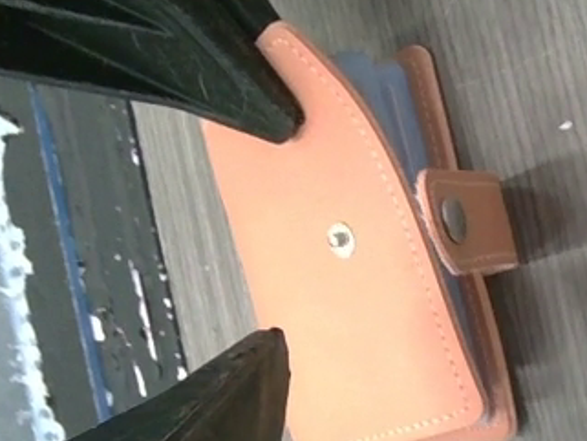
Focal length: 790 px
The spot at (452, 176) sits 7.2 in from the camera.
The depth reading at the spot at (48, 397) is 14.8 in.
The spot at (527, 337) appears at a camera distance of 7.4 in.
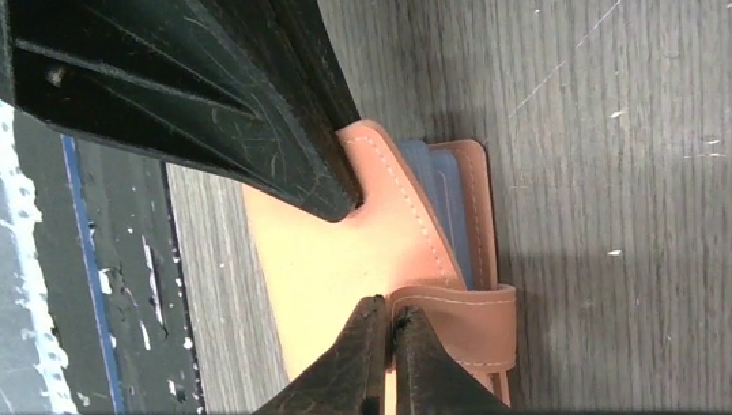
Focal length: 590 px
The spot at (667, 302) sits 5.5 in from the camera.
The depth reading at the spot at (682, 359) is 5.5 in.
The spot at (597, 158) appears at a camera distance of 5.7 in.
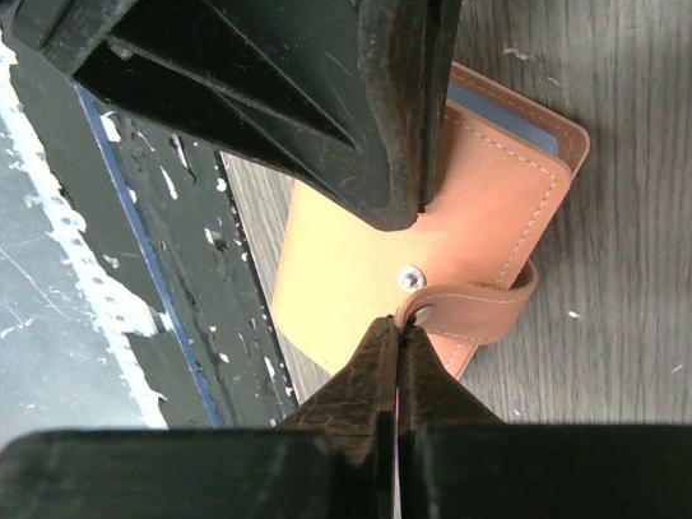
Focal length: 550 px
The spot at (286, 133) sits 4.7 in from the camera.
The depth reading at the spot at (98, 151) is 9.7 in.
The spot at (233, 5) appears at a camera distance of 3.5 in.
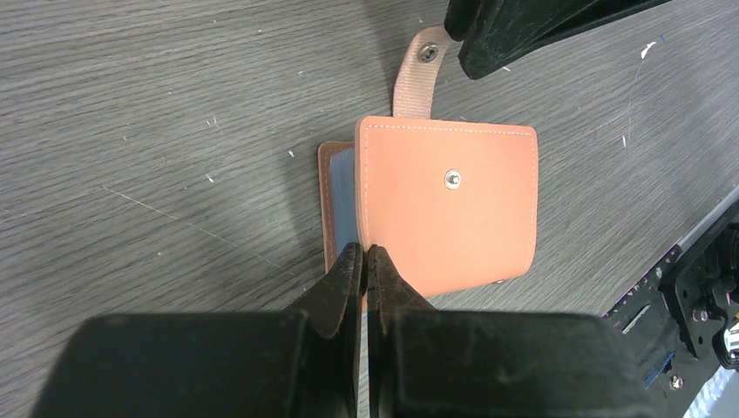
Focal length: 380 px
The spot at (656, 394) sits 10.3 in from the camera.
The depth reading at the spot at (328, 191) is 6.5 in.
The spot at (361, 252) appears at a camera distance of 5.4 in.
